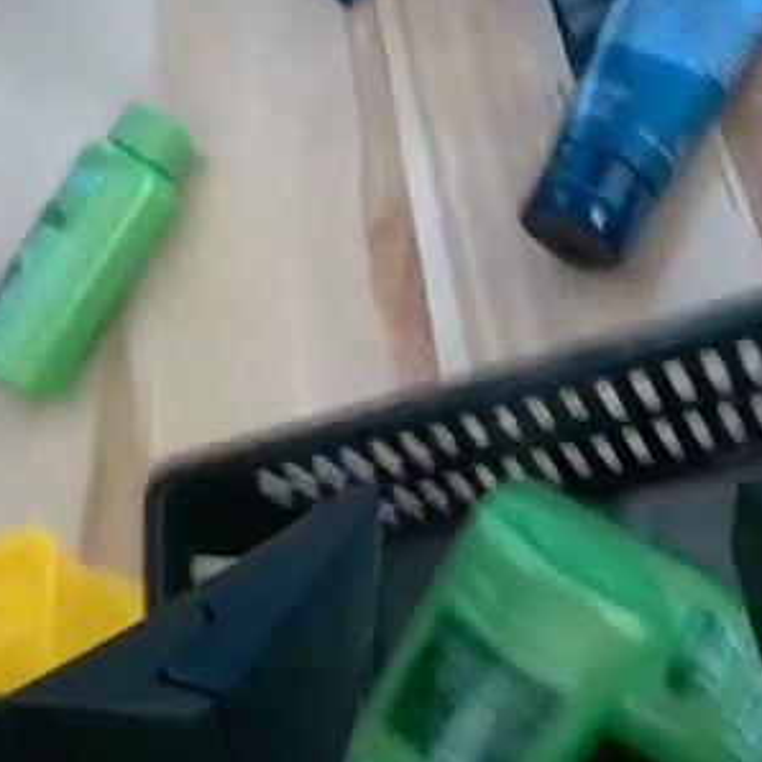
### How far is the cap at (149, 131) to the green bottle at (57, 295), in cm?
5.8 centimetres

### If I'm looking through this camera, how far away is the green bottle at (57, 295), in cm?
24.8 centimetres

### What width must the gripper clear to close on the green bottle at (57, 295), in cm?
3.3 centimetres

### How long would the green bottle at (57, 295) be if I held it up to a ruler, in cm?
9.5 centimetres

